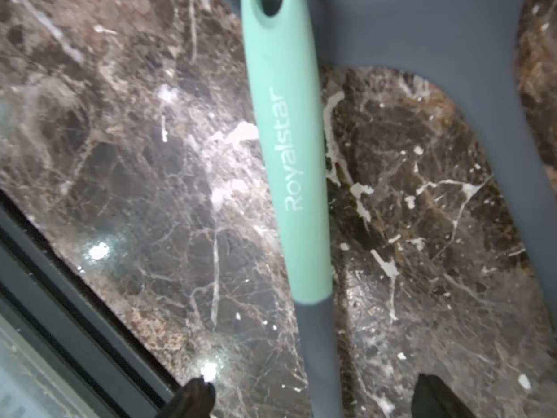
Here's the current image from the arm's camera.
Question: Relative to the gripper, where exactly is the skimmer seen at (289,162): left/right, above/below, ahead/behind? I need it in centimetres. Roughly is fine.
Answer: 1cm to the left; 6cm up; 3cm forward.

